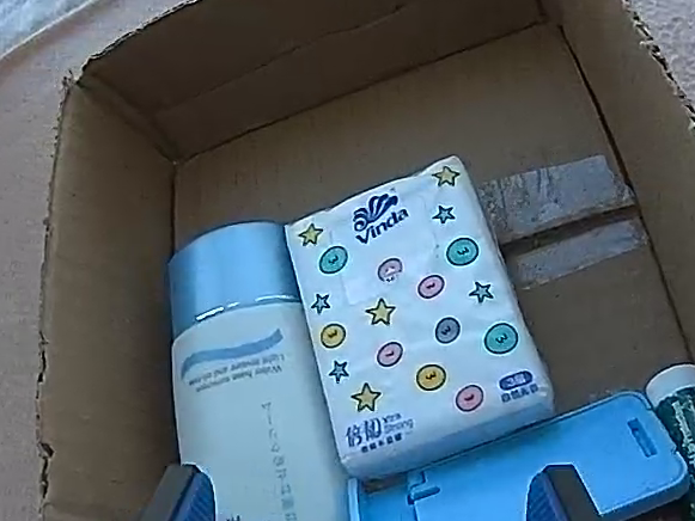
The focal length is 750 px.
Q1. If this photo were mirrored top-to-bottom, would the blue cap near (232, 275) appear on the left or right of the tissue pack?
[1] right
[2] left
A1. 2

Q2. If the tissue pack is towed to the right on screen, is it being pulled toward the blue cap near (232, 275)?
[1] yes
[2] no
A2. 2

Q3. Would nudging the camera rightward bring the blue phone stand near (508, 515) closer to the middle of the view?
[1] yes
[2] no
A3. 1

